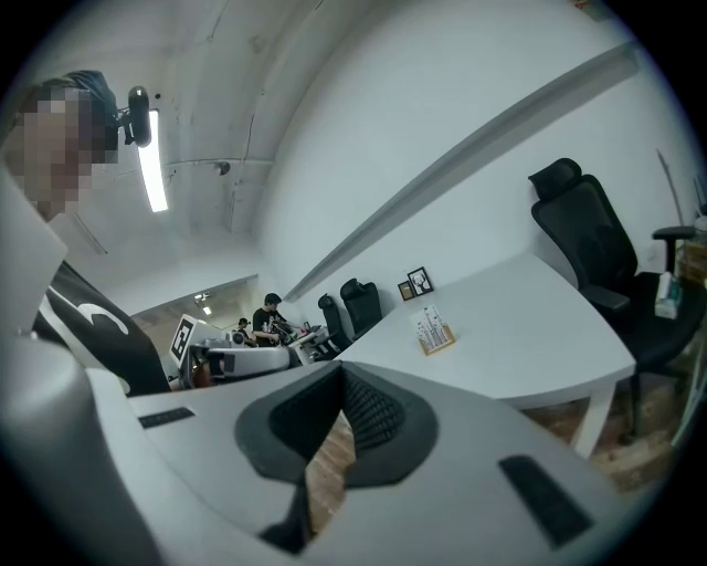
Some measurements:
the surface at <486, 153>/the card located at <430, 324> closer to camera ... the card located at <430, 324>
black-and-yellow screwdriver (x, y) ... can't see any black-and-yellow screwdriver
the surface at <270, 265> depth from viewpoint ... 8.9 feet
camera depth of the surface at <394, 220> ... 4.0 feet
